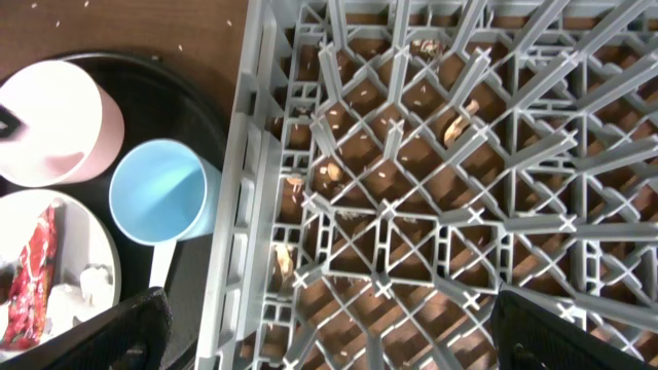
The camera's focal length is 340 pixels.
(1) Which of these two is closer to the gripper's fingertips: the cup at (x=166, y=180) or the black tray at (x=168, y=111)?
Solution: The cup
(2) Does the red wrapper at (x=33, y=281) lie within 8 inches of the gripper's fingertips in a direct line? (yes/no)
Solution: No
